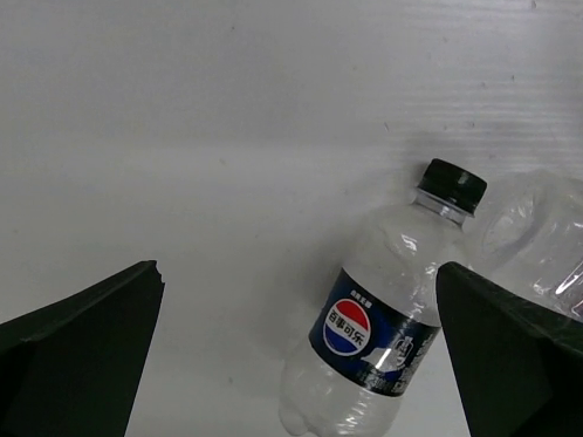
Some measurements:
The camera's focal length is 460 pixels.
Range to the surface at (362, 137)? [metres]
It's roughly 0.240 m from the lens.

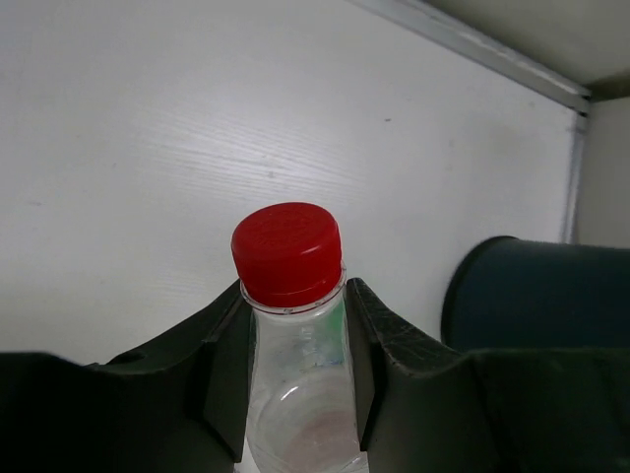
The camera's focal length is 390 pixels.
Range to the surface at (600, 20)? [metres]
It's roughly 0.494 m from the lens.

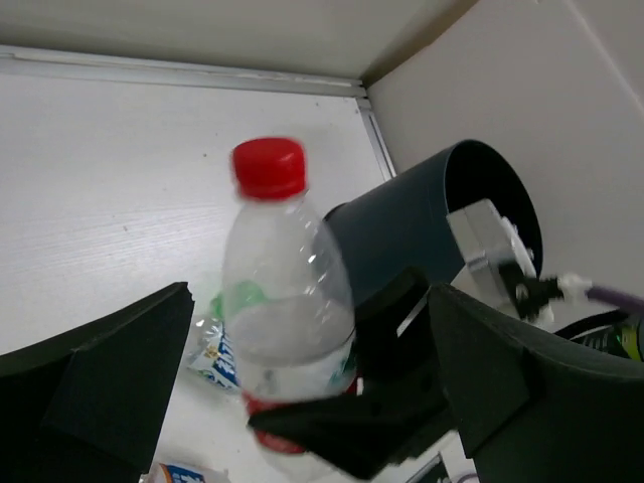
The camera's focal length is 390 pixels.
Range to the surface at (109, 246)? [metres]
It's roughly 0.475 m from the lens.

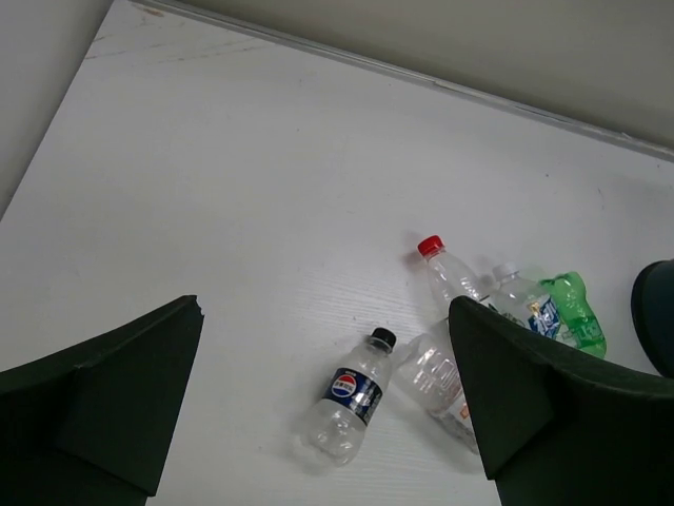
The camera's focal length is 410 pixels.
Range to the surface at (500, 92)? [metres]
It's roughly 0.762 m from the lens.

